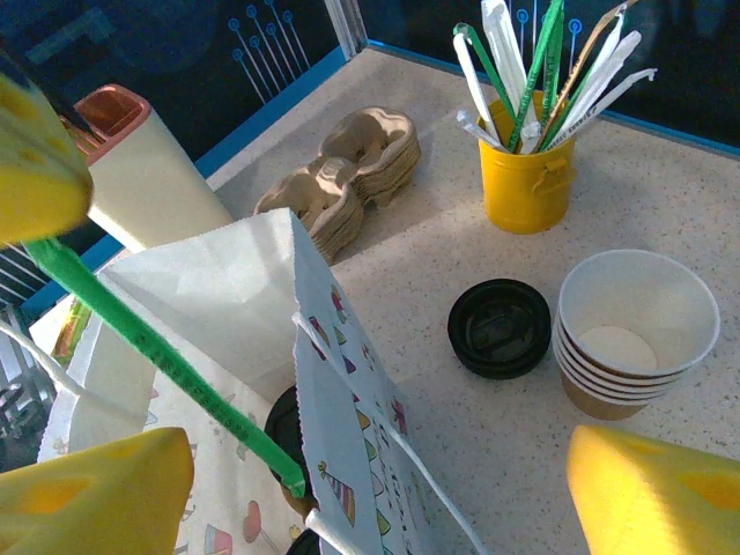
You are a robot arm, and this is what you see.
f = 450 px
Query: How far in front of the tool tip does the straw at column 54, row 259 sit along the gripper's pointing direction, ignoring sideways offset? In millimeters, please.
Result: 37
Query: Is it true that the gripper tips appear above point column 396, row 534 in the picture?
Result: yes
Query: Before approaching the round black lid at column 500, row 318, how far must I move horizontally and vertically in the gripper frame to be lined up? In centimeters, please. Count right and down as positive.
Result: (11.7, 14.5)
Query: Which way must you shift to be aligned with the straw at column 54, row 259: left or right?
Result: left
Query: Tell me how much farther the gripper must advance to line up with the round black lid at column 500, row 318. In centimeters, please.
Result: 29.5
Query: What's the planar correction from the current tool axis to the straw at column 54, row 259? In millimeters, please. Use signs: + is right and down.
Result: (-83, -26)
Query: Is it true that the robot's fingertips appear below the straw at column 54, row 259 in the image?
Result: yes
